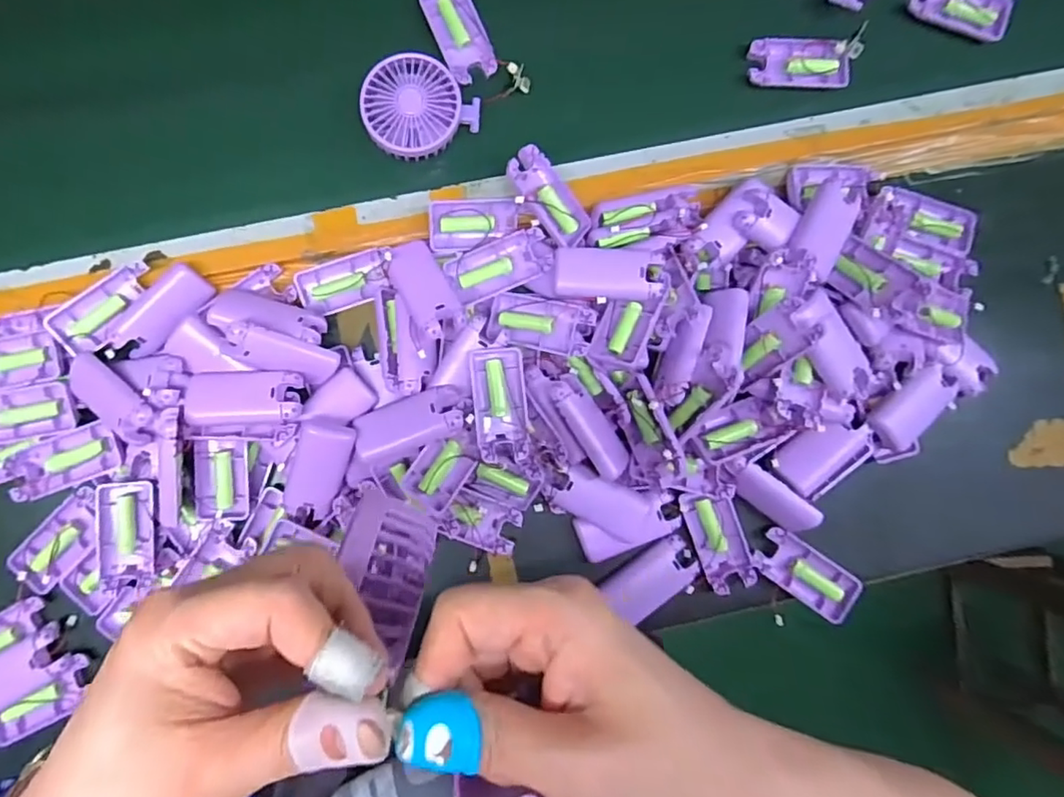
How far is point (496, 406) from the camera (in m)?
0.493
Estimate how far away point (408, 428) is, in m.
0.483
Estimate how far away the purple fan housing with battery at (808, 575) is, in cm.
52.9
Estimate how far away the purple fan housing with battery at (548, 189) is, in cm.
52.2
